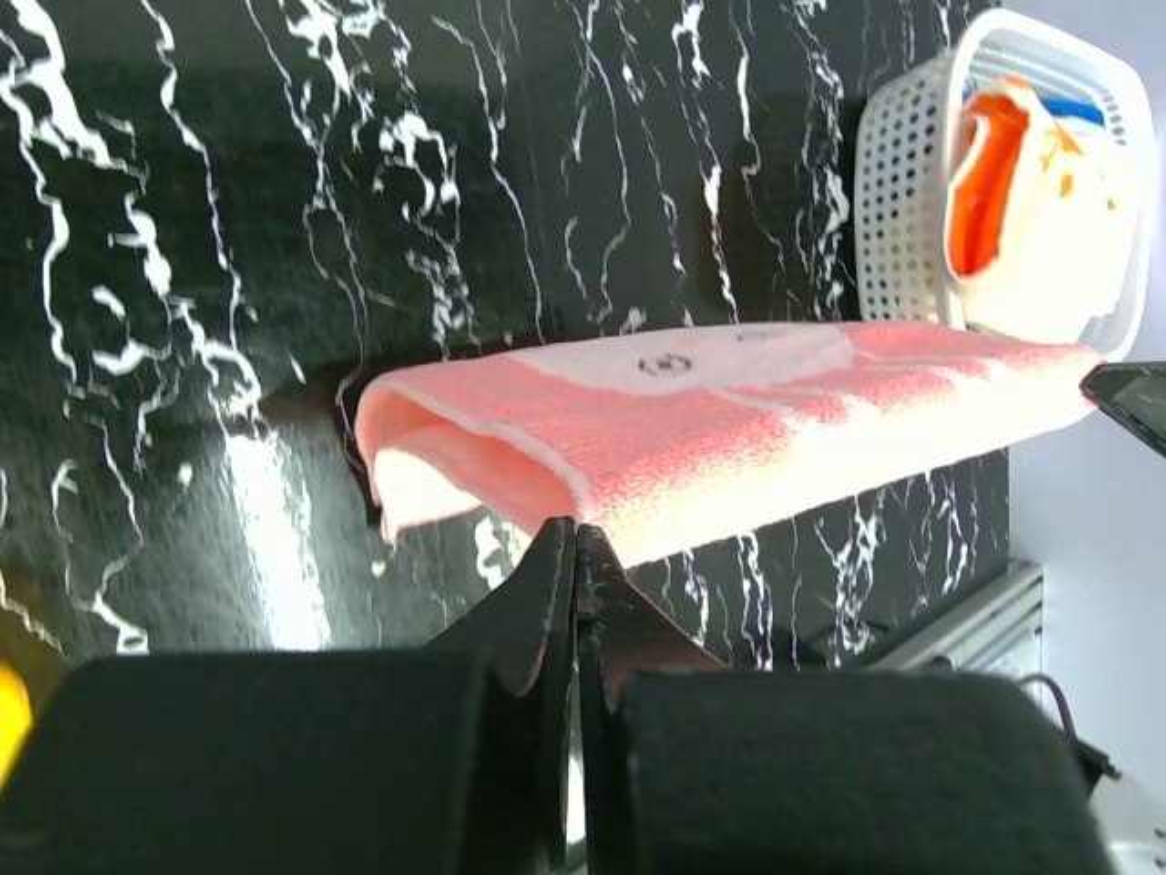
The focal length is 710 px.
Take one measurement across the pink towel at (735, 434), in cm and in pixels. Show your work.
Actual size ~ 29.2 cm
Edge pixels: (373, 485), (1078, 387)
Apparent size = sqrt((1078 - 373)**2 + (485 - 387)**2) = 712 px
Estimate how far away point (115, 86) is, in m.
0.250
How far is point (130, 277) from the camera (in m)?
0.258
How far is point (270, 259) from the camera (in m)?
0.285
